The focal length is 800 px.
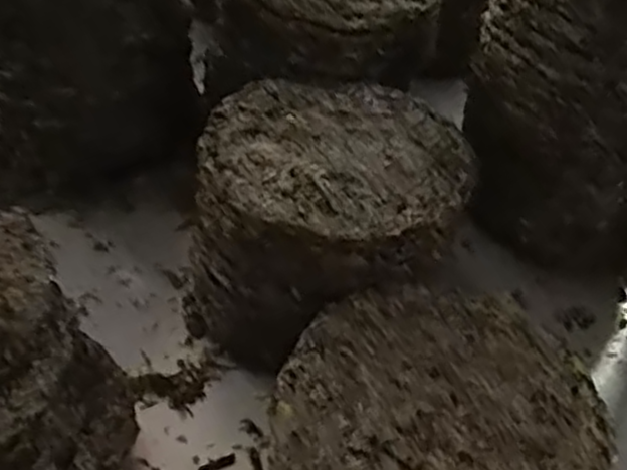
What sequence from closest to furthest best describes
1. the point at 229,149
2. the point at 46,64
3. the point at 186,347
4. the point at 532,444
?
the point at 532,444 → the point at 229,149 → the point at 186,347 → the point at 46,64

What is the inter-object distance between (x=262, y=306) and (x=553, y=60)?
1.000 ft

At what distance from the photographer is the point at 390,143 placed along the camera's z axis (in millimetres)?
596

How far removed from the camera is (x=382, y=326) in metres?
0.53

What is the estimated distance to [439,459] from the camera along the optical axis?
1.504 ft

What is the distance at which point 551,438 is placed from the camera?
1.565 feet

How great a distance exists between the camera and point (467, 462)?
46.1cm

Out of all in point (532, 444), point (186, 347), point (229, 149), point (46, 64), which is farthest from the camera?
point (46, 64)

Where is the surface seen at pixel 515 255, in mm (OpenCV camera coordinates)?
(197, 20, 772)

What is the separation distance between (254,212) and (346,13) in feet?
0.81

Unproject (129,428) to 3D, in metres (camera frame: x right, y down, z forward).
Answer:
(-0.121, 0.127, 0.527)

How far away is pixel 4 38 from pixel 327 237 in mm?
396

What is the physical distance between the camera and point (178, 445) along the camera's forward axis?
0.59m

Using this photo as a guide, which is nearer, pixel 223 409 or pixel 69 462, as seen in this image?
pixel 69 462

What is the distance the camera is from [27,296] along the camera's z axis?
1.716 feet

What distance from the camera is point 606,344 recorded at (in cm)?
67.2

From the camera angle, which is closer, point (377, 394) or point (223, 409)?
point (377, 394)

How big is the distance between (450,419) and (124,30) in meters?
0.48

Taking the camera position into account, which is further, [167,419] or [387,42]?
[387,42]

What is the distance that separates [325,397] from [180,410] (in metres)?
0.17

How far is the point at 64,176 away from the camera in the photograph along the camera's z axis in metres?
0.80

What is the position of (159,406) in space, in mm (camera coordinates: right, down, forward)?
(-117, 131, 609)

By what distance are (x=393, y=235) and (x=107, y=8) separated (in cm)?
38.3
